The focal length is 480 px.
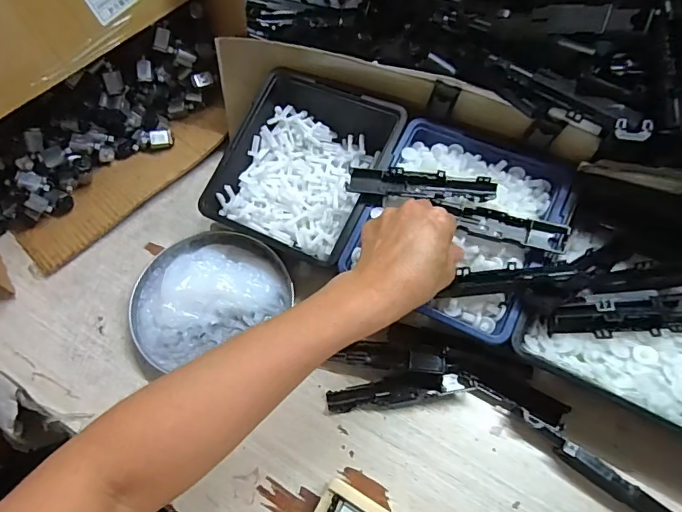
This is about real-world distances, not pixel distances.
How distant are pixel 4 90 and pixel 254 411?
0.335m

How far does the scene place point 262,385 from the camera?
0.279 metres

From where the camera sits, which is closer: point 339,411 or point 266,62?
point 339,411

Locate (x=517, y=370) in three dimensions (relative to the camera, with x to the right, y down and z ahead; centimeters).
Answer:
(14.5, 9.5, 41.0)

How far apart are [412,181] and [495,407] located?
198mm

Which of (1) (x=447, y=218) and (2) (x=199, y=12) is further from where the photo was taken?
(2) (x=199, y=12)

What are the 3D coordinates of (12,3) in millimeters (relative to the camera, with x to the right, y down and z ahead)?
(-260, -200, 356)

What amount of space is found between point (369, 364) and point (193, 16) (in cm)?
40.4

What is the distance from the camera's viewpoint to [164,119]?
0.520 metres

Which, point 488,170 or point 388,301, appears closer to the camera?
point 388,301

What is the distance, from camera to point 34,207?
0.442m

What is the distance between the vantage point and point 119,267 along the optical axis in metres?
0.446

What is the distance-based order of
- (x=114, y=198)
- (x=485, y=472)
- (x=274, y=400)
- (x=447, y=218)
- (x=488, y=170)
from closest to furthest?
(x=274, y=400) → (x=447, y=218) → (x=485, y=472) → (x=488, y=170) → (x=114, y=198)

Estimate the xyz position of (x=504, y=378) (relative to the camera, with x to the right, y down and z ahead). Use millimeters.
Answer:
(133, 101, 405)

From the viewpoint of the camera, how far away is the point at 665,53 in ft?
1.136

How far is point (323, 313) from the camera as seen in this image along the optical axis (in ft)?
0.989

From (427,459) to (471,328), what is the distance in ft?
0.353

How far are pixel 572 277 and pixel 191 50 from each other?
16.81 inches

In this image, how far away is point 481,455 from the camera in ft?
1.249

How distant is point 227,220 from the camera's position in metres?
0.450

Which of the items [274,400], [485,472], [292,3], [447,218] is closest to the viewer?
[274,400]

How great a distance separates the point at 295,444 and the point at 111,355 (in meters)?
0.180

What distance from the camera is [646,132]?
1.139 feet
